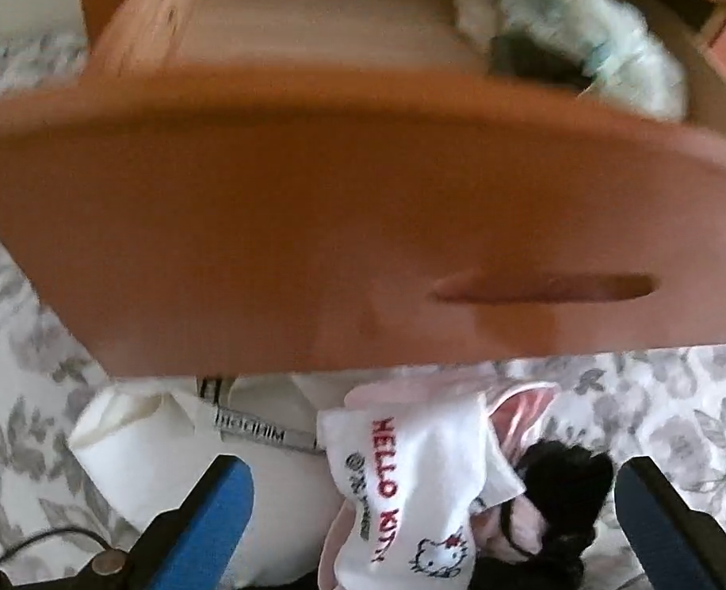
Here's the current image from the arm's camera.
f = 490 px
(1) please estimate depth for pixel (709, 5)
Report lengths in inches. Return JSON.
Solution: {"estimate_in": 9.6}
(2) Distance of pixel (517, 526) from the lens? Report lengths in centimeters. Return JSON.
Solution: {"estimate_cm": 22.7}
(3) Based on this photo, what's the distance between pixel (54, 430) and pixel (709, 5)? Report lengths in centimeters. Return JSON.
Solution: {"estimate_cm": 56.9}
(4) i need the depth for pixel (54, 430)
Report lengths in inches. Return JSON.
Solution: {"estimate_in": 11.4}
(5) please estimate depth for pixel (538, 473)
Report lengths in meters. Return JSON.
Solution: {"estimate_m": 0.255}
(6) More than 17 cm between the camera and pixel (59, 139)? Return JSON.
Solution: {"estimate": false}
